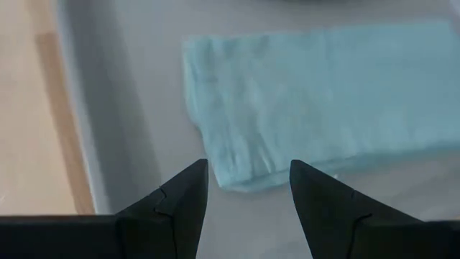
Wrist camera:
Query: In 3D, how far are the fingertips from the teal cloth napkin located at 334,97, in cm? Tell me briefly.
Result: Right now, the teal cloth napkin located at 334,97 is 12.4 cm from the gripper tips.
